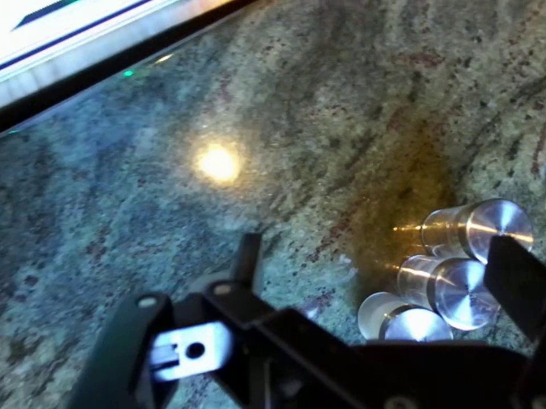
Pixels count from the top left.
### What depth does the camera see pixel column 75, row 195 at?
35.6 centimeters

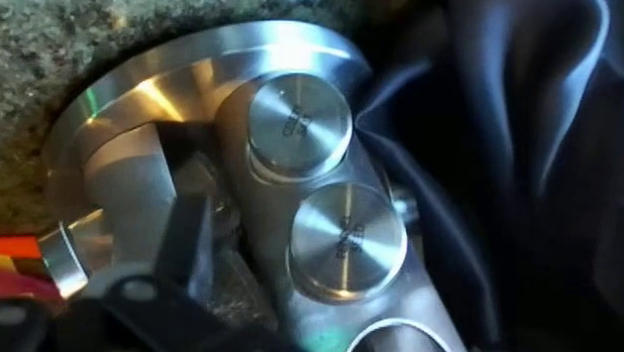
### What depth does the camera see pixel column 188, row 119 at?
35.8 centimeters

